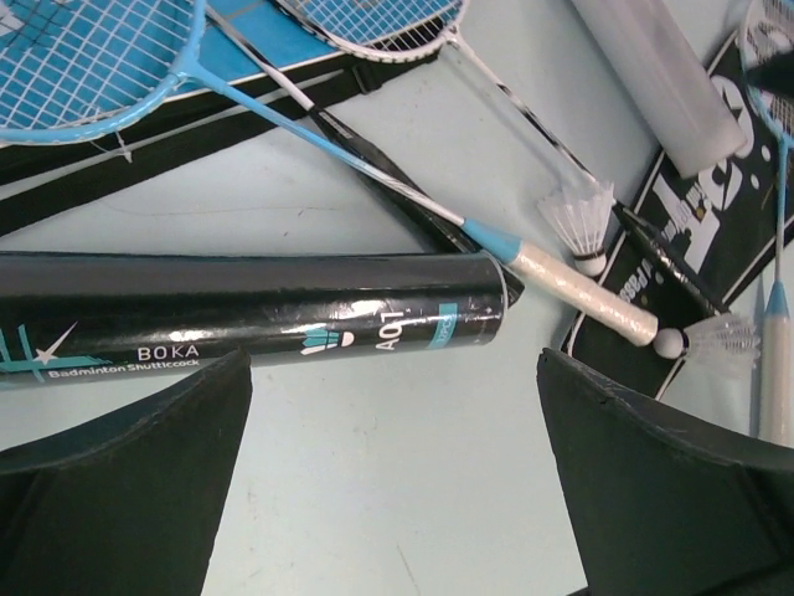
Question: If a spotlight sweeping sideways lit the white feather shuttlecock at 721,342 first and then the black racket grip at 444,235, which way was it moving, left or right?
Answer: left

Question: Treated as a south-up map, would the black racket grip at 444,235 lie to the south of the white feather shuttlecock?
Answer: yes

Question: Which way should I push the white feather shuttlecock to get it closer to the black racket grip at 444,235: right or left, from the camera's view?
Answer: left

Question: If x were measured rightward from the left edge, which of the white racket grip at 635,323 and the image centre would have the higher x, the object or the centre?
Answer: the object

